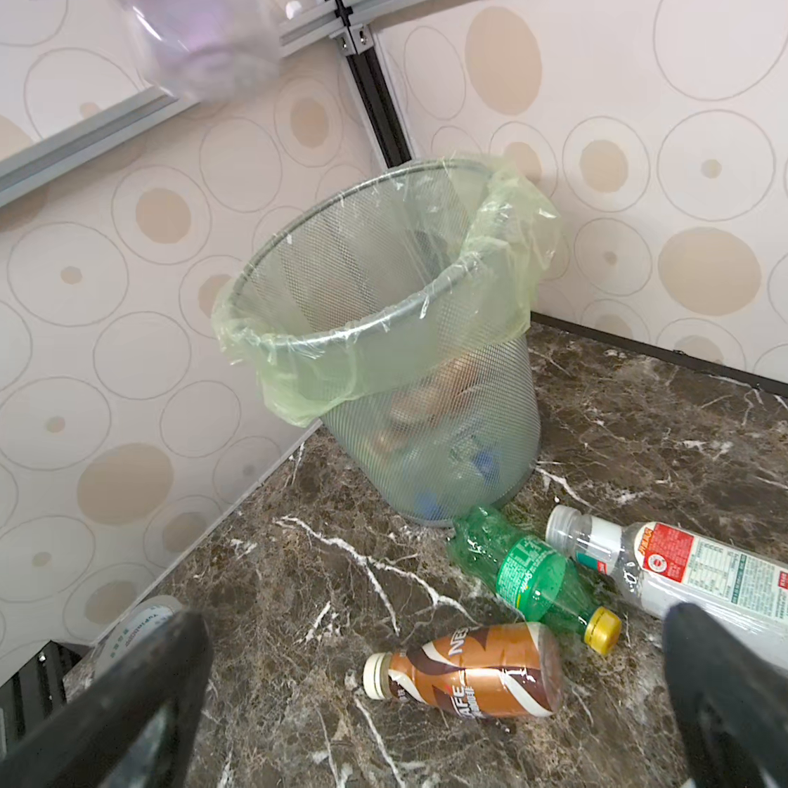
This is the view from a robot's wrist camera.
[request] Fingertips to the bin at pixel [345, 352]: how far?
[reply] 243 mm
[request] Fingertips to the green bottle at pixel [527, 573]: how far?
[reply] 328 mm
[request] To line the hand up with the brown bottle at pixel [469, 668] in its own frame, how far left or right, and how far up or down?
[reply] right 26 mm, down 266 mm
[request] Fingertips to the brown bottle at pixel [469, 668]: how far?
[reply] 313 mm
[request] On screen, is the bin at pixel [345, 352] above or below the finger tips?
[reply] above
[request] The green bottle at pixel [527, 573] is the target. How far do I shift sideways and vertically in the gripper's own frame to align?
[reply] right 76 mm, down 234 mm
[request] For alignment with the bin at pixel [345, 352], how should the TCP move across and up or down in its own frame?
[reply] left 63 mm, down 51 mm
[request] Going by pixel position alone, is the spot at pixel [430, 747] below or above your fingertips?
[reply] below
